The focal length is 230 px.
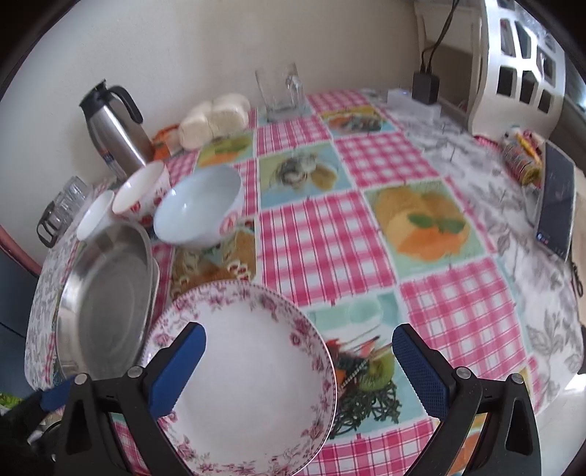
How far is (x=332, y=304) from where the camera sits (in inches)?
7.63

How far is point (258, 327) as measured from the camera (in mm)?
188

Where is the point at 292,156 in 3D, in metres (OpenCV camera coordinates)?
(-0.007, -0.151, 0.312)

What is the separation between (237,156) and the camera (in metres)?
0.344

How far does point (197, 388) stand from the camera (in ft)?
0.550

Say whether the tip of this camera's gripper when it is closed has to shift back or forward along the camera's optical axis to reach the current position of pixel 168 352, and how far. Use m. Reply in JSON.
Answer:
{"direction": "back", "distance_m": 0.052}

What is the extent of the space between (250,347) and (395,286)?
13.9 cm

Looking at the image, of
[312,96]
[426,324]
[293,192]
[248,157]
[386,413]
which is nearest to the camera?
[386,413]

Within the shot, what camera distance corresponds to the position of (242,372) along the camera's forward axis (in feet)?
0.560

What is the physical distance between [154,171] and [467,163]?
51.1cm

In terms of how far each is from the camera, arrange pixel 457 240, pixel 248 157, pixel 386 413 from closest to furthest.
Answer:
1. pixel 386 413
2. pixel 457 240
3. pixel 248 157

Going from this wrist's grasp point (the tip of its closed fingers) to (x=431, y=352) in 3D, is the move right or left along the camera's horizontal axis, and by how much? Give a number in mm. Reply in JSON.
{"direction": "right", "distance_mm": 53}

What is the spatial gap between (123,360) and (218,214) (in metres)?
0.198

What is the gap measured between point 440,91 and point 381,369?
69.4cm

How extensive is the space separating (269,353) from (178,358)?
0.355ft

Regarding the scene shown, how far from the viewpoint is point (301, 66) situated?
0.409 m

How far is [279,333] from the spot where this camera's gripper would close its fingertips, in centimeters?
6.0

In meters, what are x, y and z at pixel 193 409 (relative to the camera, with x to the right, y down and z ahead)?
(-0.096, 0.139, 0.157)

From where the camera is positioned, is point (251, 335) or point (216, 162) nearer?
point (251, 335)

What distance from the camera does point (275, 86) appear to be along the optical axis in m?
0.338

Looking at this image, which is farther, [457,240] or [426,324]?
[457,240]

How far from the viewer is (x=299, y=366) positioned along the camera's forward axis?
0.163 metres

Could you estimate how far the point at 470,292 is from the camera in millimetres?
167

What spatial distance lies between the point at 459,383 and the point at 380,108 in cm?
48.1

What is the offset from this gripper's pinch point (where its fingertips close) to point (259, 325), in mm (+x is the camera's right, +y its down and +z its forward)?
(-34, 22, 59)

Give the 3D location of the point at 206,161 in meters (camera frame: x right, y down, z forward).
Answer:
(-0.167, -0.178, 0.362)

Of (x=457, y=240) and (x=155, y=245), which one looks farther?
(x=155, y=245)
